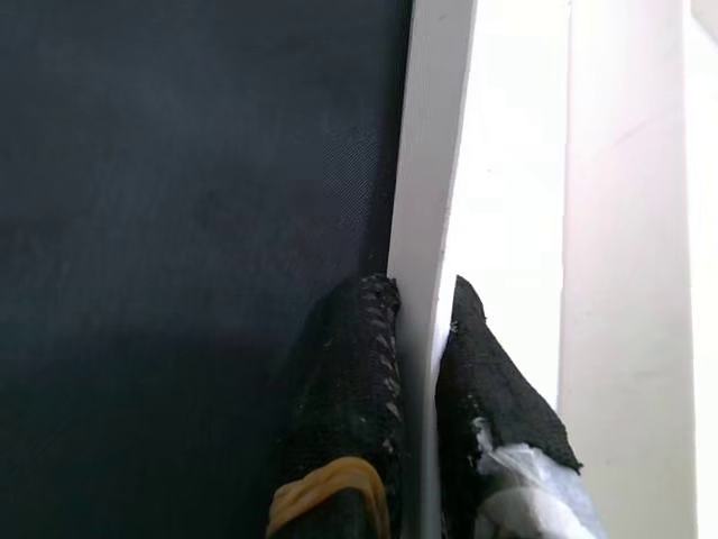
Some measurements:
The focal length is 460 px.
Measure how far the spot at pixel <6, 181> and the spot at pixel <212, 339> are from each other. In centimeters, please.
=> 4.3
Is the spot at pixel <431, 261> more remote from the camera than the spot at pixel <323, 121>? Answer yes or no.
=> no
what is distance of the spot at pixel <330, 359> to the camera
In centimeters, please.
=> 6.1
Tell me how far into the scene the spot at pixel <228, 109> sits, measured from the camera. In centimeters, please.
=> 9.6
